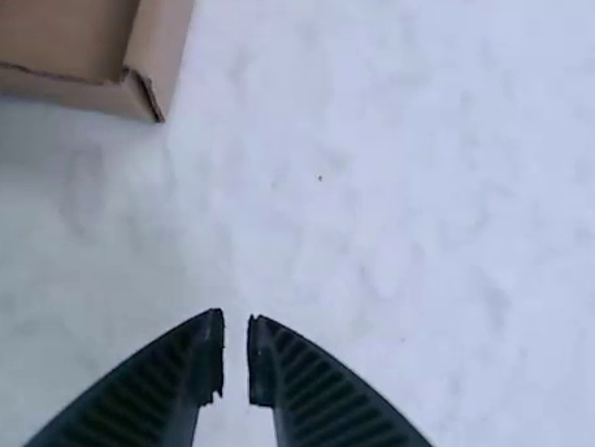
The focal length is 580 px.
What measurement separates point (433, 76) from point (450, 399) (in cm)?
9.8

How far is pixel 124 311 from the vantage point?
172mm

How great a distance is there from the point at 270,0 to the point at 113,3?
48 millimetres

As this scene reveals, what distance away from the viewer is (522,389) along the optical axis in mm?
174

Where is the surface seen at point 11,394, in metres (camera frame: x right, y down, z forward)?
(-0.084, 0.050, 0.167)

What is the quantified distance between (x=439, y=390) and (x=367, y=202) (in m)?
0.059

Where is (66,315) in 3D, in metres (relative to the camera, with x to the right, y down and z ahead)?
(-0.069, 0.027, 0.171)

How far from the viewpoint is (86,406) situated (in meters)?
0.096

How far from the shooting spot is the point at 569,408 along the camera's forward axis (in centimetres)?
17.5

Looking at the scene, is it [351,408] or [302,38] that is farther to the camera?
[302,38]

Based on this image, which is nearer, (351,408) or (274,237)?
(351,408)

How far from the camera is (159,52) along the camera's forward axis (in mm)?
152

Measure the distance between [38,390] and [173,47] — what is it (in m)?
0.108

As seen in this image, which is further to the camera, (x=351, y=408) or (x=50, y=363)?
(x=50, y=363)

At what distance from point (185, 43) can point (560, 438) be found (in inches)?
6.37

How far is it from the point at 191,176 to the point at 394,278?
2.70 inches

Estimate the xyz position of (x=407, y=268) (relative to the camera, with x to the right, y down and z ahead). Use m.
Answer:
(0.033, 0.013, 0.177)

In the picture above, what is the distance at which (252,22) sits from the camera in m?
0.184

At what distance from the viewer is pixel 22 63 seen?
0.175m

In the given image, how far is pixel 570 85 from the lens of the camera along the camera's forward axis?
188 mm

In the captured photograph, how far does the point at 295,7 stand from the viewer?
18.6 cm
